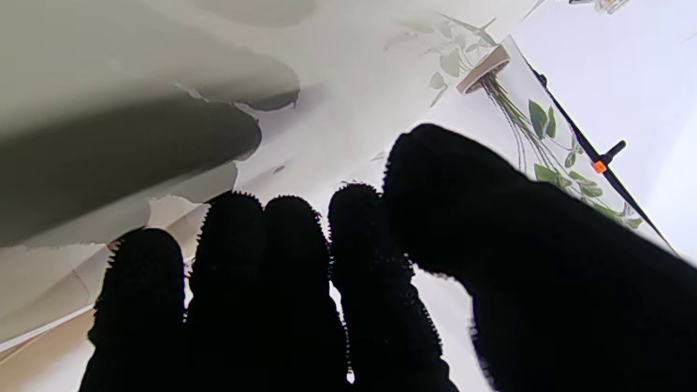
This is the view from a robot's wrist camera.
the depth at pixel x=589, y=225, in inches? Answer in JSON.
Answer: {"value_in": 2.7}
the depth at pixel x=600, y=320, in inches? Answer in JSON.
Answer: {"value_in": 2.5}
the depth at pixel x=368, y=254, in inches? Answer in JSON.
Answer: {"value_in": 4.3}
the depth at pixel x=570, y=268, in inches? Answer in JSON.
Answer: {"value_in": 2.6}
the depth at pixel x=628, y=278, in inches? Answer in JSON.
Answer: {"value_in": 2.5}
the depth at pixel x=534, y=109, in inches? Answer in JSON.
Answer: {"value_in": 49.3}
